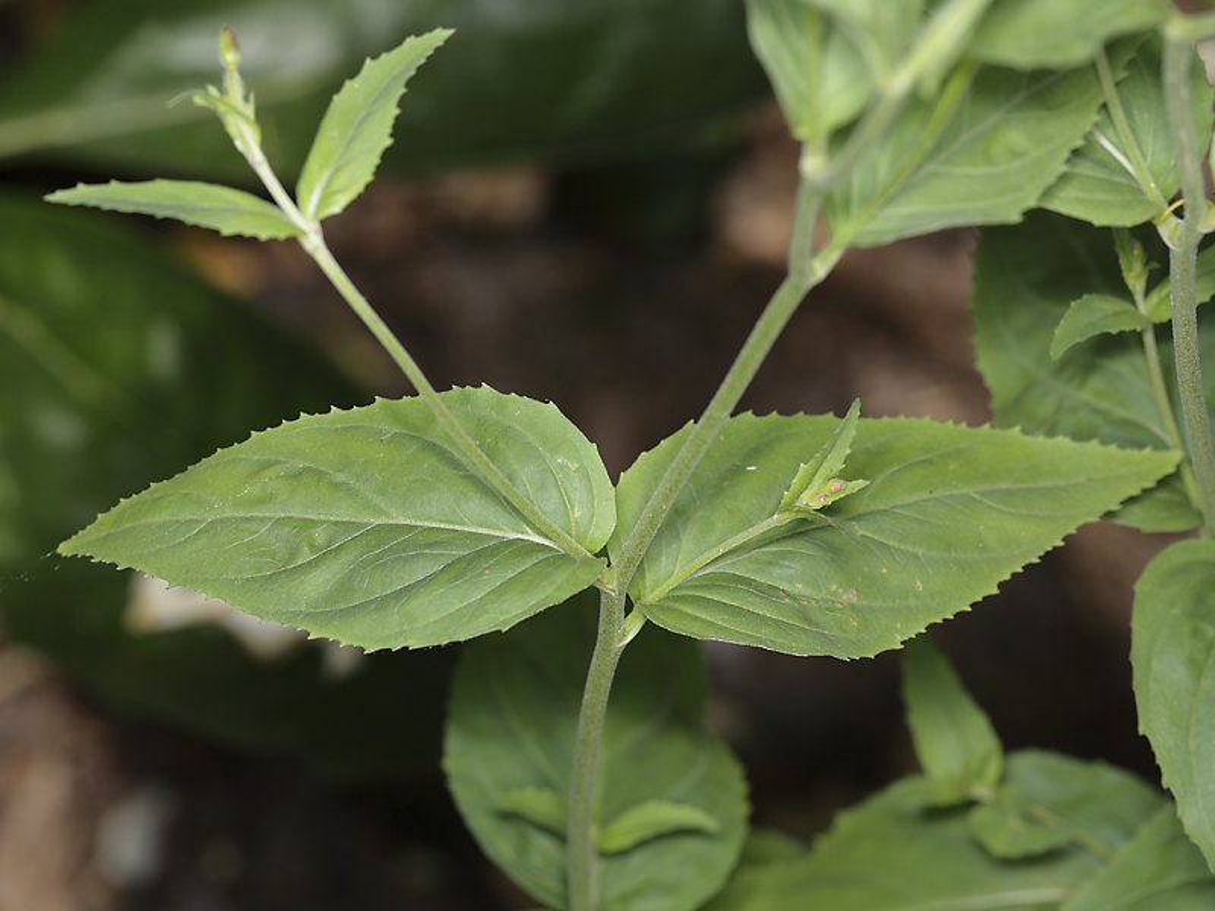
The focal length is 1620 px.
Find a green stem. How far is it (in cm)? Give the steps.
Pixel: (398, 351)
Edge pixels: (234, 138), (580, 557)
Size in the image = sqrt((580 - 234)**2 + (557 - 138)**2) = 543 px
Physical size ~ 5.2 cm
Depth = focal length * physical size / size in the image = 1620 * 5.2 / 543 = 15.5 cm
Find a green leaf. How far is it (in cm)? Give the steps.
Pixel: (860, 538)
Edge pixels: (614, 551), (1174, 465)
Size in the image = sqrt((1174 - 614)**2 + (551 - 465)**2) = 567 px
Physical size ~ 5.9 cm
Depth = focal length * physical size / size in the image = 1620 * 5.9 / 567 = 16.9 cm
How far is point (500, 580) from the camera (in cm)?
16.6
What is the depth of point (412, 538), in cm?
16.7
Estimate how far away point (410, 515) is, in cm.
16.7
